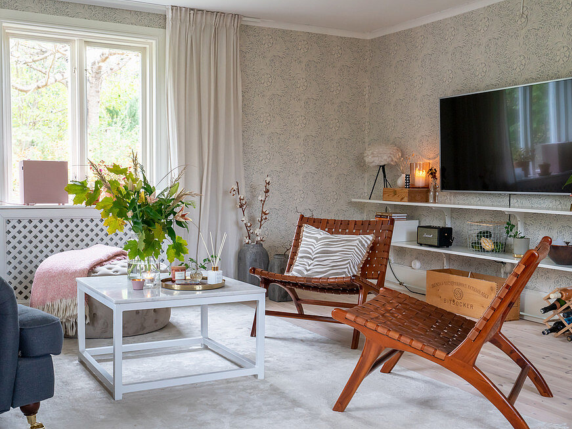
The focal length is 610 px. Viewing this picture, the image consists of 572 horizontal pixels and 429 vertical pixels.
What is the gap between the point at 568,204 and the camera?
4206mm

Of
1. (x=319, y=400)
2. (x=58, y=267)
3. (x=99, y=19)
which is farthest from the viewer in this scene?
(x=99, y=19)

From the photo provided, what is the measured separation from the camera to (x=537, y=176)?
14.1 ft

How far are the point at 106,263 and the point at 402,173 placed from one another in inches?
117

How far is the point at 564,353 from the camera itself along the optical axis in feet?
11.5

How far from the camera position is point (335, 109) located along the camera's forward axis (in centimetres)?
589

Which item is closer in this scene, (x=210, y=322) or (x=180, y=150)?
(x=210, y=322)

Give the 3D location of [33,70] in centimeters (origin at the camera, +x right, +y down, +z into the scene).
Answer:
(-200, -114, 479)

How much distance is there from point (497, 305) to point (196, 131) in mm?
3453

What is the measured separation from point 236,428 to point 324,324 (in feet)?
6.18

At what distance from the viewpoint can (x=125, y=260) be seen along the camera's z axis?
4.02 metres

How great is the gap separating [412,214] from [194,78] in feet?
7.54

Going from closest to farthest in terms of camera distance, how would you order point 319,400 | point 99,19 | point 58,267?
point 319,400 → point 58,267 → point 99,19

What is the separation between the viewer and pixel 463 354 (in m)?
2.23

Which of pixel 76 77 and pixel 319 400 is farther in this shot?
pixel 76 77

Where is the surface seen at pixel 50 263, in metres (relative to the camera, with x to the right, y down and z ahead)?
(-1.49, 0.31, 3.80)

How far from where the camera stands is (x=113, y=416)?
2.41 meters

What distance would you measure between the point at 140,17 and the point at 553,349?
13.0 ft

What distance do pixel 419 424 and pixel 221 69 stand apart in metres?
3.69

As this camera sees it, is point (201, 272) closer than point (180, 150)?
Yes

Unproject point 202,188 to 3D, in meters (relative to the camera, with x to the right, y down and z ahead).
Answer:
(-0.71, -0.22, 5.16)

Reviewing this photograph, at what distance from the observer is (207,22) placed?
5.17 meters

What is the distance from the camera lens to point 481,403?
261 centimetres
